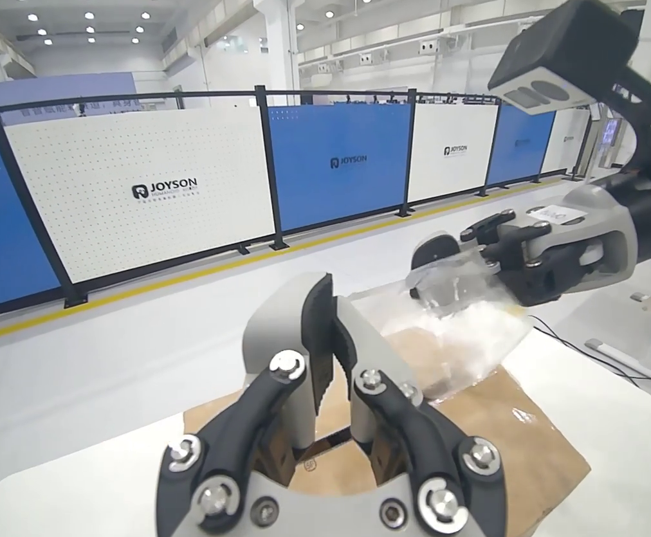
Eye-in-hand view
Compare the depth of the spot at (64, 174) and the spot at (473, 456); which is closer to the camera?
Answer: The closer one is the spot at (473, 456).
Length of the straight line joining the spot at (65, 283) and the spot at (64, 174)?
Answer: Roughly 0.67 m in a straight line.
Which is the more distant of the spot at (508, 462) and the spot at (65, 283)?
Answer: It would be the spot at (65, 283).
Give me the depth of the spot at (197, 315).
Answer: It's roughly 1.75 m from the lens.
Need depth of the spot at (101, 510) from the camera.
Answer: The spot at (101, 510) sits about 0.35 m away.
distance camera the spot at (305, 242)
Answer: It's roughly 2.66 m from the lens.
